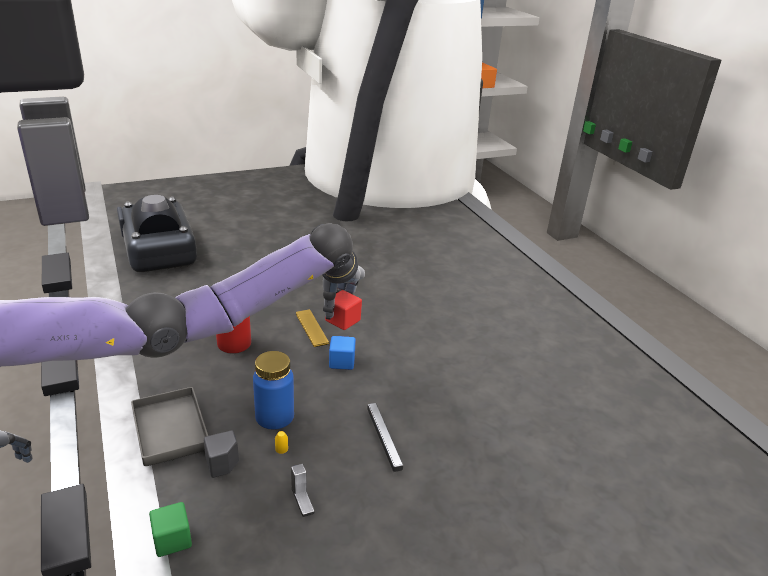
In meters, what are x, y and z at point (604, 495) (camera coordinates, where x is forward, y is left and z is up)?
(1.084, -0.365, -0.344)

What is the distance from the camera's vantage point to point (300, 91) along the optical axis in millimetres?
3982

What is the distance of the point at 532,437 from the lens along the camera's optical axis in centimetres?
118.9

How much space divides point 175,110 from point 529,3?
2.174 m

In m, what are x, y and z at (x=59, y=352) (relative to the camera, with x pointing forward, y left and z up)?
(0.832, 0.413, -0.082)

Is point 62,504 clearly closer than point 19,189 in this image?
Yes

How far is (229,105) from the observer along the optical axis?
3.853m

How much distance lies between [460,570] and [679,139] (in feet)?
7.828

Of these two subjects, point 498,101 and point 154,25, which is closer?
point 154,25

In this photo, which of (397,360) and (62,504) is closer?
(62,504)

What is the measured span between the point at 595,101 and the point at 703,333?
47.68 inches

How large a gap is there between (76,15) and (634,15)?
9.123ft

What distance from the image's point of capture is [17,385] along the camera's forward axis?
236.3 cm

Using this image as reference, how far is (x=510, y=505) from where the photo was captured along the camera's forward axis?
1.055 meters

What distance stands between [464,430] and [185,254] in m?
0.821

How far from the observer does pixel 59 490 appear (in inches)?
39.09

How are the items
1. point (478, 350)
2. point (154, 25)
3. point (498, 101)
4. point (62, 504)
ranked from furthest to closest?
1. point (498, 101)
2. point (154, 25)
3. point (478, 350)
4. point (62, 504)

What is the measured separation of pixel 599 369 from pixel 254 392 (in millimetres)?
716

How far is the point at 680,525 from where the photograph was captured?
104.1cm

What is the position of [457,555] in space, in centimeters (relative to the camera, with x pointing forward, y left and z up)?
(97.1, -10.9, -39.7)

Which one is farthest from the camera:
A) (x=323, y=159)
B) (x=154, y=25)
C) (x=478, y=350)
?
(x=154, y=25)

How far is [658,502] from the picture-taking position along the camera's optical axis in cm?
107.8

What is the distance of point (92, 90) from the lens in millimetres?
3518
